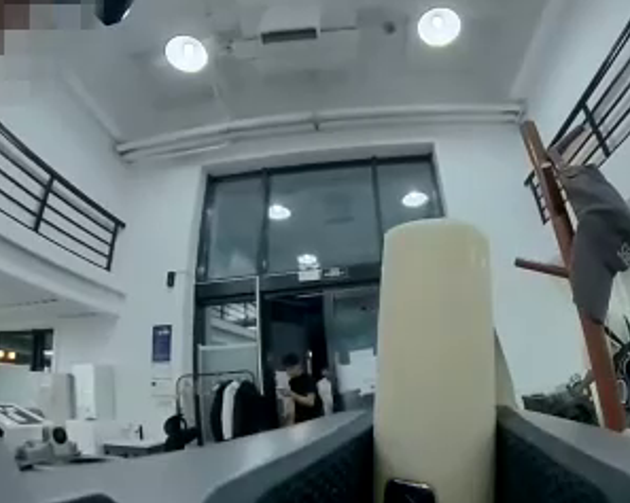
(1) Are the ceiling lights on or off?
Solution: The ceiling lights are on.
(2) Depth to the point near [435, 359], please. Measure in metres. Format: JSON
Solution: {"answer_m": 0.09}
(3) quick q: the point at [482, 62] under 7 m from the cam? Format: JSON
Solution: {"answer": true}
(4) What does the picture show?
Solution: A wide-angle view of a white, high-ceilinged room with a tall cream-coloured object in front, a person standing near a dark-framed glass entrance, a rack of clothes, and a garment hanging on a wooden stand at the right.
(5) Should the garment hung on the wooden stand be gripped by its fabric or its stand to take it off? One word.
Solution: Fabric
